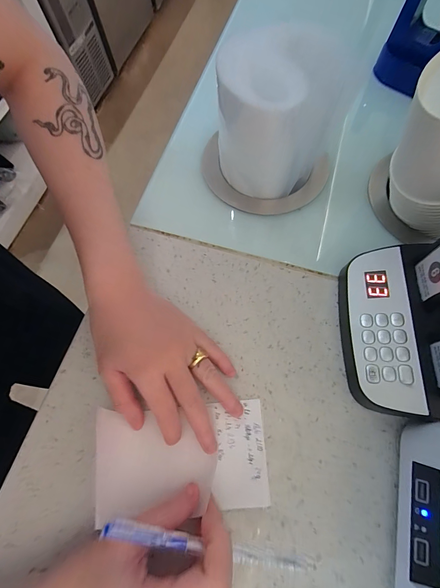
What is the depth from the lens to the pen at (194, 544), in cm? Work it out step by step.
Edges: (102, 527), (307, 570)
Actual span across the line of sight ≈ 13.5 cm
Apparent span = sqrt((307 - 102)^2 + (570 - 527)^2) = 209 px
Focal length ≈ 290 px
Distance = focal length * actual span / apparent span = 290 * 13.5 / 209 = 18.7 cm
